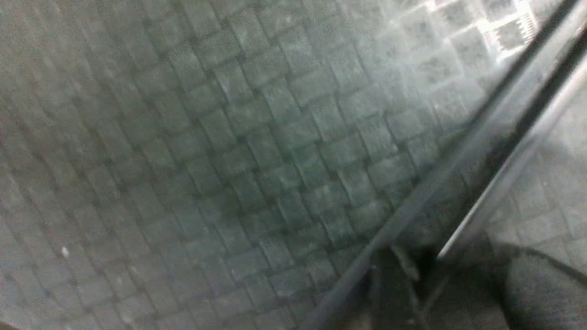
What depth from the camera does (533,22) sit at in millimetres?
110

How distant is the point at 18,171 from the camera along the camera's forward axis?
0.454 feet

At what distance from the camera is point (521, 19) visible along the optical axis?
0.111 meters

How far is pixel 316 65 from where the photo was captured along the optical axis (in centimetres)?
12.0

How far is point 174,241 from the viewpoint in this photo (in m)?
0.135

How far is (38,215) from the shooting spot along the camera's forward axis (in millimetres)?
140

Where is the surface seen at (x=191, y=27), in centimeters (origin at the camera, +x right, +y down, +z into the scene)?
(-3.3, -4.3, 12.3)

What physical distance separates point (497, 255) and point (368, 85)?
2.42 inches

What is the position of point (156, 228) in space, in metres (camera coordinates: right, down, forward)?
(-0.047, 0.018, 0.135)

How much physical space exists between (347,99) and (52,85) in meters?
0.093

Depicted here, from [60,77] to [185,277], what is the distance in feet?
0.245

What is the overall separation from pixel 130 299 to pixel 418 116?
110mm

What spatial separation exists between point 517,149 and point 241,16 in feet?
0.283

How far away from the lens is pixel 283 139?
124 millimetres

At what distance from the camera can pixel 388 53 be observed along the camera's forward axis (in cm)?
11.6

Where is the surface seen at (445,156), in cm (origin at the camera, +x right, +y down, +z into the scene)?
(4.1, -0.5, 11.9)

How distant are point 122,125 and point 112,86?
0.012m

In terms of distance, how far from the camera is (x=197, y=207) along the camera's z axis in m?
0.131
